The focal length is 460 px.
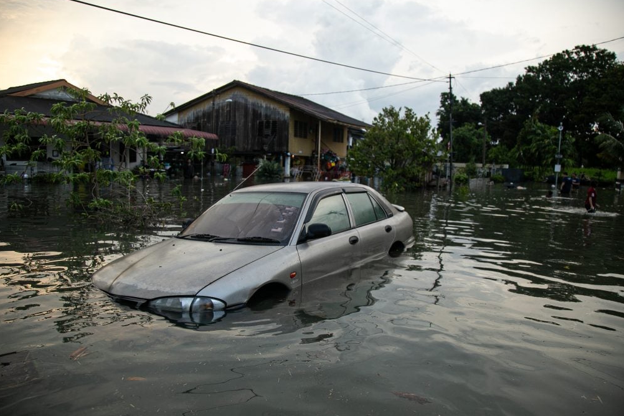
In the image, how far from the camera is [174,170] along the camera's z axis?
108 feet

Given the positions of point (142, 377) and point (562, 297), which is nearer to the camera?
point (142, 377)

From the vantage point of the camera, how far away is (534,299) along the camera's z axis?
5661 millimetres

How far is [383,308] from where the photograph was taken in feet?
16.5

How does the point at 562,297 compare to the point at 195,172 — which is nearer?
the point at 562,297

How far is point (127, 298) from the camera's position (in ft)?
14.3

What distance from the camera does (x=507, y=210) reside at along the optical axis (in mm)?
17578

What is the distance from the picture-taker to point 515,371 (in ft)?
11.9

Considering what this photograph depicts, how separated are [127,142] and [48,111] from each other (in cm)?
1691

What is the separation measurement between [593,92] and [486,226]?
175ft

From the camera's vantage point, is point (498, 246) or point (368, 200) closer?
point (368, 200)

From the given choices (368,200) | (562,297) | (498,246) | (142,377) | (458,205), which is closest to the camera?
(142,377)

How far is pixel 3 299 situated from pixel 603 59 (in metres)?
73.1

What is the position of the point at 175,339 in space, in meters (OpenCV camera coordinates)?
(-1.15, 1.11, 3.87)

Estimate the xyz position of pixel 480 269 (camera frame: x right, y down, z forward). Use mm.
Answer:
(2653, 966, 7250)

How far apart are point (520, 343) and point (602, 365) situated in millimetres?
641

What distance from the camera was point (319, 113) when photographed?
3801cm

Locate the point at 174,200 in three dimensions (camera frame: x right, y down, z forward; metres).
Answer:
(-5.02, -0.26, 16.69)

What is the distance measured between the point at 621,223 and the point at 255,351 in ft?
46.4

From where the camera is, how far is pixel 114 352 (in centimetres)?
364

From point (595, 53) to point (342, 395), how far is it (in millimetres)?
73529

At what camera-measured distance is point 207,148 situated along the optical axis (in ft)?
124

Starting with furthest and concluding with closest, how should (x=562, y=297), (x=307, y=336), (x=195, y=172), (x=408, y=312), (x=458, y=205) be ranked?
1. (x=195, y=172)
2. (x=458, y=205)
3. (x=562, y=297)
4. (x=408, y=312)
5. (x=307, y=336)
